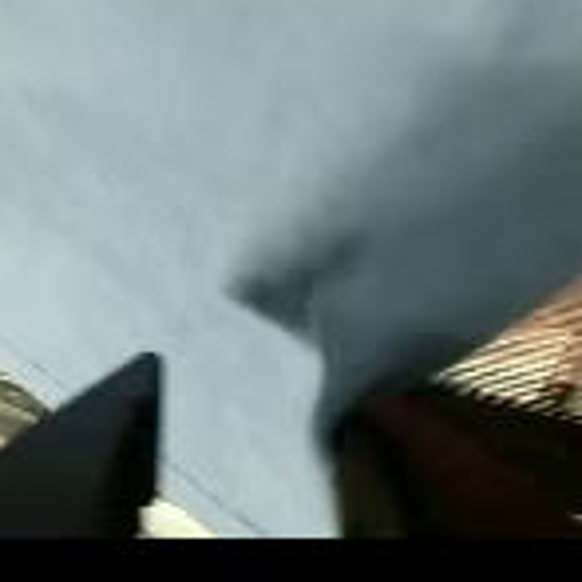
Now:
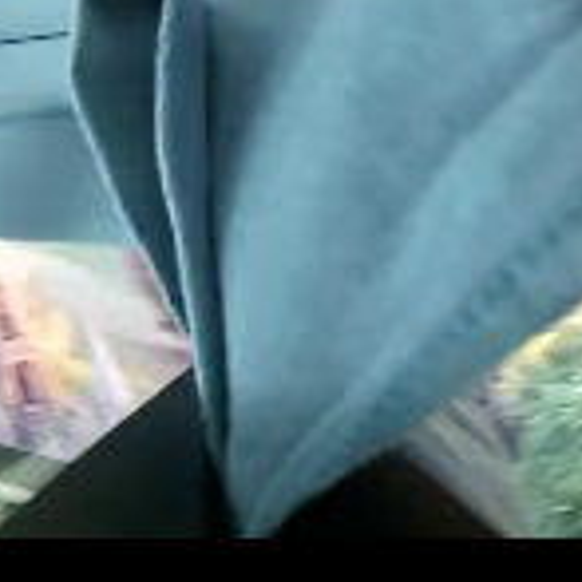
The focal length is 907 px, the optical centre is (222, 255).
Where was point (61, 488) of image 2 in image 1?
on the gripper
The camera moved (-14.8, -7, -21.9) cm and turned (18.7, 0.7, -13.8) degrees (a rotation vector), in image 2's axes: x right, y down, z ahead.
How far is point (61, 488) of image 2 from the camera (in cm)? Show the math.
In image 1: it moves with the camera, so can't triangulate
Depth by eye ≈ 13.4 cm
